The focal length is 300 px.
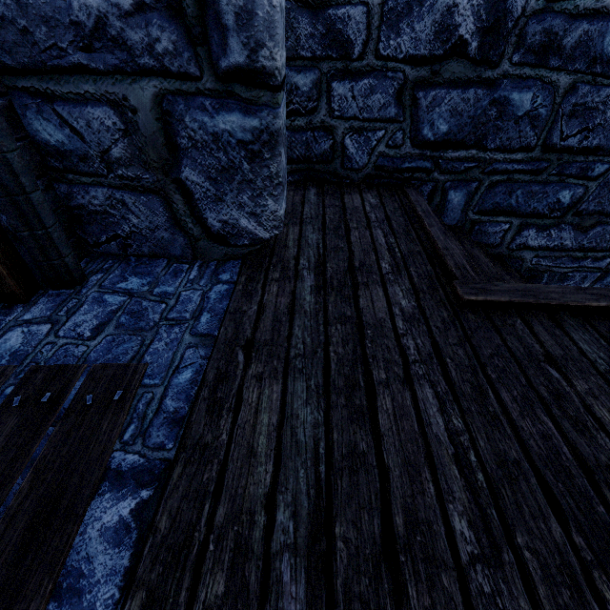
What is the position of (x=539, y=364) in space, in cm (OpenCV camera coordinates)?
(115, 29, 150)

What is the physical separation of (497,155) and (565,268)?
1916 mm

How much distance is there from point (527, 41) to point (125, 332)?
3.72 meters

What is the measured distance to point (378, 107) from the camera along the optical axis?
2.85m

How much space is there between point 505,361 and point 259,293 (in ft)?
4.45

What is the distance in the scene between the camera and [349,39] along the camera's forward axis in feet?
8.35

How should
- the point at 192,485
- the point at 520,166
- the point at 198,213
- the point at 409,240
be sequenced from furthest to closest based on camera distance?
the point at 520,166
the point at 409,240
the point at 198,213
the point at 192,485

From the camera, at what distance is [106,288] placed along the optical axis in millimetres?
1846

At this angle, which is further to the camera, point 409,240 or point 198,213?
point 409,240

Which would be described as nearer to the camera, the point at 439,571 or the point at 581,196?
the point at 439,571

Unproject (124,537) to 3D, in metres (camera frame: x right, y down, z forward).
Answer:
(-0.56, 0.71, 0.94)

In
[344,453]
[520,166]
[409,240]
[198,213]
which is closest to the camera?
[344,453]

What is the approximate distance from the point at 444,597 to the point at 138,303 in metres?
1.82

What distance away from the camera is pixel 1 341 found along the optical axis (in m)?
1.50

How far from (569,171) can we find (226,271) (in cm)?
362

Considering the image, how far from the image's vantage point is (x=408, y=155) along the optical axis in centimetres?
311

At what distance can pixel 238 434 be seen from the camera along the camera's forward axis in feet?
3.87

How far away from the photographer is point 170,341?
1.55 metres

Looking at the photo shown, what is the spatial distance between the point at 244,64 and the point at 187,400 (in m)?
1.54

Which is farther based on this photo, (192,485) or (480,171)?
(480,171)

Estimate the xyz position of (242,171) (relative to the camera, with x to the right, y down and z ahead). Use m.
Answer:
(-0.35, -0.75, 1.70)

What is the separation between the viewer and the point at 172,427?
1.21 meters

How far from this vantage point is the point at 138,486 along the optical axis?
3.43 feet
